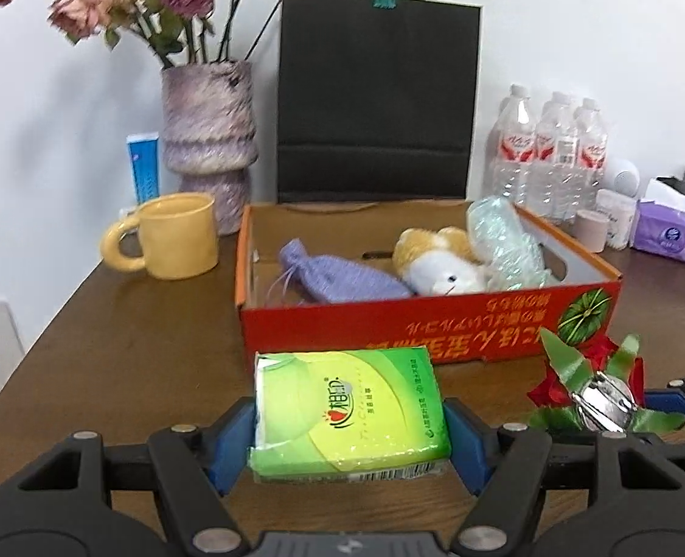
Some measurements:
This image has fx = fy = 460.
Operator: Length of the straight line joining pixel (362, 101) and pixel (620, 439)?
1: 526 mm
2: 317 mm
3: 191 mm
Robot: 1
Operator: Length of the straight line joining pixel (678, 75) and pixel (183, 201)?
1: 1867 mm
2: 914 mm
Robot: 2
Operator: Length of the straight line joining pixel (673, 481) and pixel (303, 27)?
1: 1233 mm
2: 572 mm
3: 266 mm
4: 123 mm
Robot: 2
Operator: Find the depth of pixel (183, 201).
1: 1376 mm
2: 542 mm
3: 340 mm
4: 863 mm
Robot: 2
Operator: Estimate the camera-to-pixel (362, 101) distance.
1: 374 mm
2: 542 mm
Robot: 2
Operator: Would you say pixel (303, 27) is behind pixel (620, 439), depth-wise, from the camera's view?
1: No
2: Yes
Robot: 2
